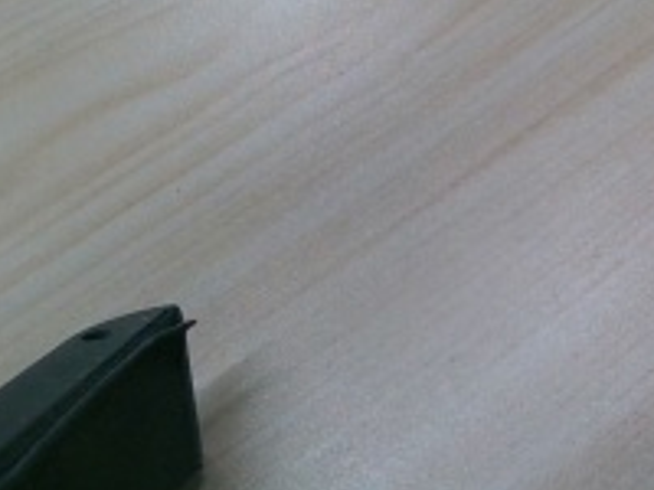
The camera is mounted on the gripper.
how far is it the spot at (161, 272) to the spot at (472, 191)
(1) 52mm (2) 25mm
1
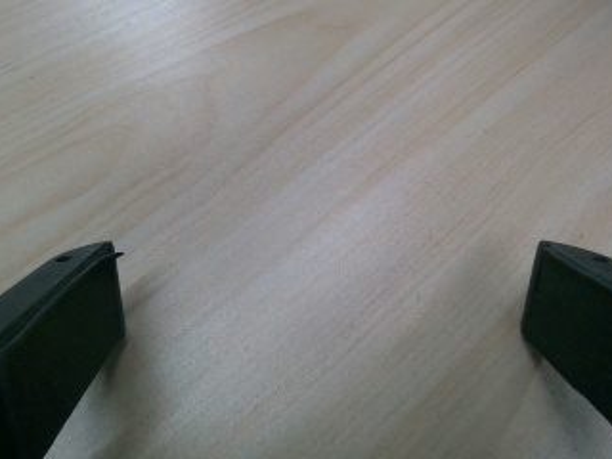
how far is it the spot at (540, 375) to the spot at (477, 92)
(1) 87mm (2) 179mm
1
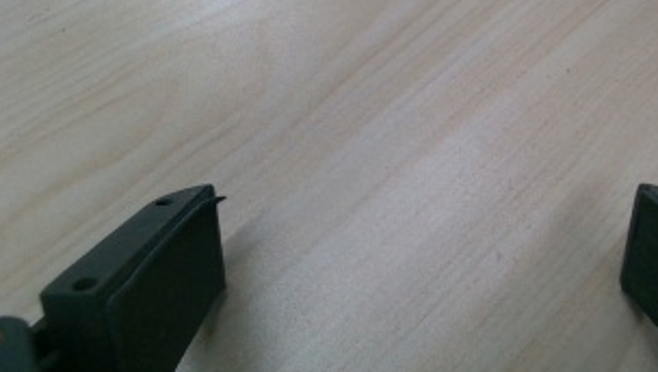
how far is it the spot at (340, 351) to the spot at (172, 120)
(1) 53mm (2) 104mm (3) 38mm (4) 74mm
4
